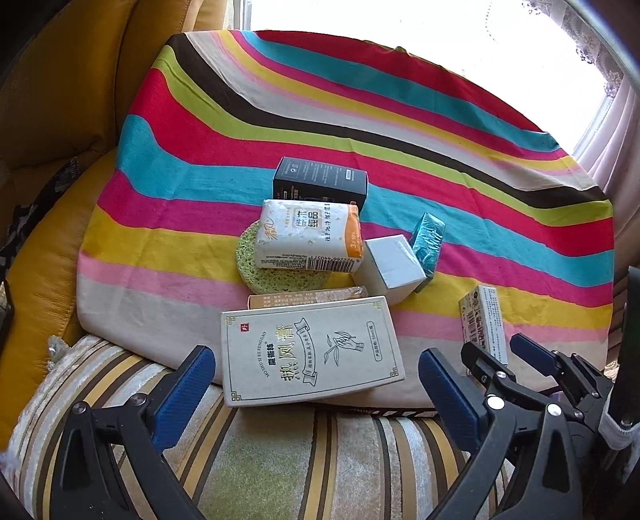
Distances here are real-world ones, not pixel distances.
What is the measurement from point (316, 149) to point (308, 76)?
0.832ft

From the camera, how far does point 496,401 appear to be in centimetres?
6.2

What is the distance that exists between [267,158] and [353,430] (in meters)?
0.294

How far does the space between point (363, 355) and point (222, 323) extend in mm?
76

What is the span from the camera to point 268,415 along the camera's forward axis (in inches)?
5.58

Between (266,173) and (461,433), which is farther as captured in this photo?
(266,173)

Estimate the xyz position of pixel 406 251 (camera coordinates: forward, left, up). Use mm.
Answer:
(168, -65, 18)

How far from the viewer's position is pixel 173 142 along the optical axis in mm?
236

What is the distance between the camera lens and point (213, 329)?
169 millimetres

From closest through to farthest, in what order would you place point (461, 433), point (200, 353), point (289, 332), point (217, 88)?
point (461, 433) < point (200, 353) < point (289, 332) < point (217, 88)

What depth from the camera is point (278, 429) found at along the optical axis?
13.2cm

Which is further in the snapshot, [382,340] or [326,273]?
[326,273]

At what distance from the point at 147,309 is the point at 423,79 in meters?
0.626

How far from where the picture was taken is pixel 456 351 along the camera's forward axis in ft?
0.595

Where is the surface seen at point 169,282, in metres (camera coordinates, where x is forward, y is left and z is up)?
(0.182, 0.123, -0.004)

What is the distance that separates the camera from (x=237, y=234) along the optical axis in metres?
0.213

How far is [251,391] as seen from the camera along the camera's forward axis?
108 mm

